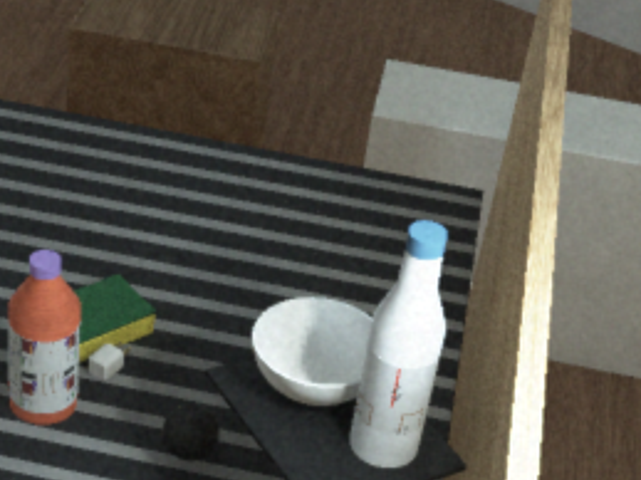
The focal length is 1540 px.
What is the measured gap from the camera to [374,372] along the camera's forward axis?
4.162 feet

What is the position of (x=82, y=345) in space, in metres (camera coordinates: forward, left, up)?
(1.600, 0.249, -0.111)

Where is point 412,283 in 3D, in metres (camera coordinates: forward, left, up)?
(1.220, -0.072, -0.034)

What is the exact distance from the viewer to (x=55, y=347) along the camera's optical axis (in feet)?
4.843

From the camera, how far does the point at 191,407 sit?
1501 mm

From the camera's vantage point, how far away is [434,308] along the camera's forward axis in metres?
1.237

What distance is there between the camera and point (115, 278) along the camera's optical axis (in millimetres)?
1683

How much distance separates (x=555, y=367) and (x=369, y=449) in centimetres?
154.1

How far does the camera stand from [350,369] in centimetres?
140.6

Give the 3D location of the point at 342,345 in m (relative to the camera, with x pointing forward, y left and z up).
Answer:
(1.419, -0.020, -0.097)

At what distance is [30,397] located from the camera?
1.512m

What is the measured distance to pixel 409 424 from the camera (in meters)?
1.294

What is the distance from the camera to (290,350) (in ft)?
4.639
